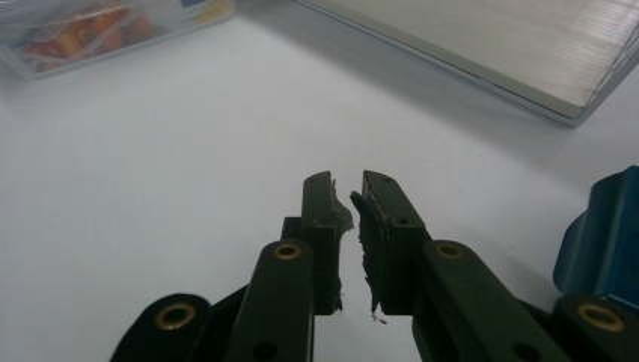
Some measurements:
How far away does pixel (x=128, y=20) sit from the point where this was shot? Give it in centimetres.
~25.0 centimetres
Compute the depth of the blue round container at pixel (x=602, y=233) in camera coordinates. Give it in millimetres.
~117 millimetres
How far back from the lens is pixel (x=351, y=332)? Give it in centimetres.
~15.2 centimetres
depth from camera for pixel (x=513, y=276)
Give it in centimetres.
~15.9 centimetres
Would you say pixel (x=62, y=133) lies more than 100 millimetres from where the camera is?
yes
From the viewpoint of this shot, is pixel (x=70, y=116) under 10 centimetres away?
no
